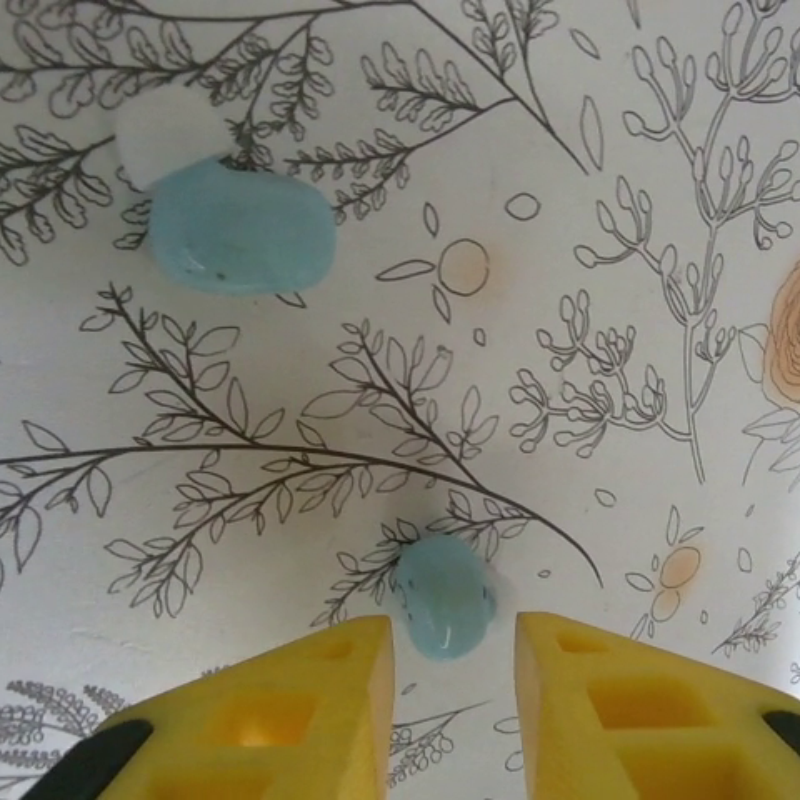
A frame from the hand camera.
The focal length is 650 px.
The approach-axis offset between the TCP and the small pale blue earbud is 0.018 m.
